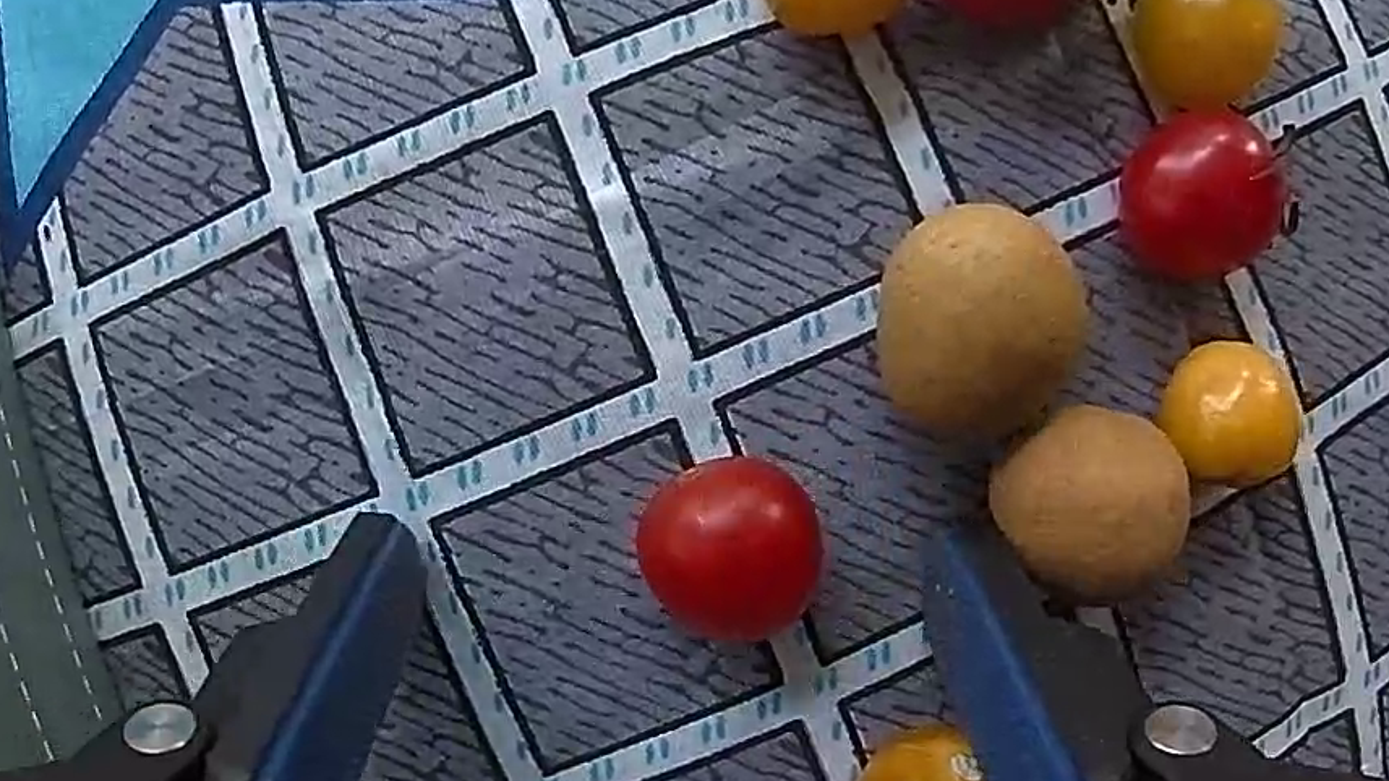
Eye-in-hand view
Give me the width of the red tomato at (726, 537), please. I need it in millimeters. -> roughly 20 millimeters
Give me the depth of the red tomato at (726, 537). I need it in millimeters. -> roughly 107 millimeters
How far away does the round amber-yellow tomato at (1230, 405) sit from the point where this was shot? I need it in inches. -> roughly 4.2 inches
